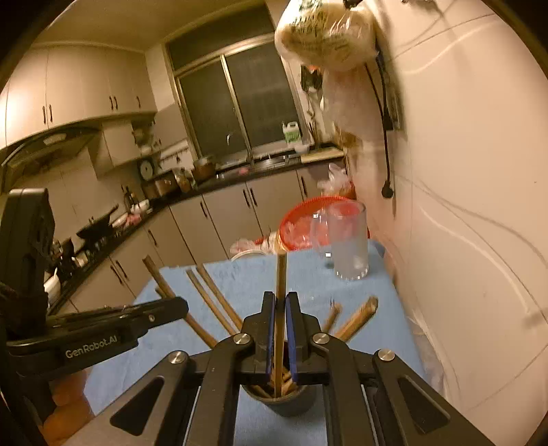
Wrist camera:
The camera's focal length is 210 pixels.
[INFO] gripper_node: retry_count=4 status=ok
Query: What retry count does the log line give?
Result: The log line gives a retry count of 4.
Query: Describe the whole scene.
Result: A black gripper is in the foreground, with wooden sticks or utensil handles standing in a dark container on a blue surface. A clear pitcher and a red, round item are further back on the same surface. Behind them is a kitchen with light cabinets, a dark countertop and a window, and a plastic bag hangs near the white wall on the right.
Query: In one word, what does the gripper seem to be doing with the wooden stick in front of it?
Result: Grasping
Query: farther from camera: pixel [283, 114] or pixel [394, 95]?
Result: Pixel [283, 114] is deeper.
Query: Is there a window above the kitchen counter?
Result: Yes, there is a window above the counter.
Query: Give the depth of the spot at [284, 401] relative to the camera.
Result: Somewhere near 0.17 m.
